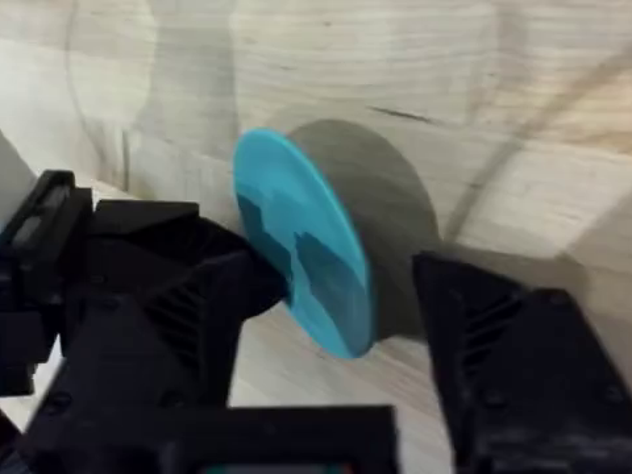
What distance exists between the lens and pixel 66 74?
1.229 feet

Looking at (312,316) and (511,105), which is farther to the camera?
(312,316)

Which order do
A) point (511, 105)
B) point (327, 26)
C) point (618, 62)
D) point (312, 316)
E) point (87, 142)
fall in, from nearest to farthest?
point (618, 62)
point (511, 105)
point (327, 26)
point (312, 316)
point (87, 142)

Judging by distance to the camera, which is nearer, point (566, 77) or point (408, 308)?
point (566, 77)

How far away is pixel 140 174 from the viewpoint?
1.118 feet

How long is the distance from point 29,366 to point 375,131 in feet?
0.58

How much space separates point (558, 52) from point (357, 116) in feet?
0.29

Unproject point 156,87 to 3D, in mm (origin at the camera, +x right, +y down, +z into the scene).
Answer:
(-103, -96, 311)

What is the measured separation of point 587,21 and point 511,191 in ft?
0.21

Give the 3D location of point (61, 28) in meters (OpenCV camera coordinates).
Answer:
(-0.193, -0.159, 0.367)

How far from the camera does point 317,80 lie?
0.766ft

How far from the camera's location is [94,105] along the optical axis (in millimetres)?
360

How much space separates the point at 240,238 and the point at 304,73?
9.4cm

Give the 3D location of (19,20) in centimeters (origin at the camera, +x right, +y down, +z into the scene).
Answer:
(-24.8, -18.1, 40.6)

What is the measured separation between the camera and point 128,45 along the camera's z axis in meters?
0.32

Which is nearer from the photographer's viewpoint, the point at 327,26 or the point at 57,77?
the point at 327,26

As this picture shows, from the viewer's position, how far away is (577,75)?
166 mm

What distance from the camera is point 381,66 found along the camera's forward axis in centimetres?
21.2

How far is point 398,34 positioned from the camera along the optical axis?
0.669 ft

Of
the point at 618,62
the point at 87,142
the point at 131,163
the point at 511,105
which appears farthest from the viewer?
the point at 87,142

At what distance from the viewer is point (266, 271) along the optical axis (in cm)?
25.7

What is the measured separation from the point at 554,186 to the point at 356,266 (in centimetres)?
8.1
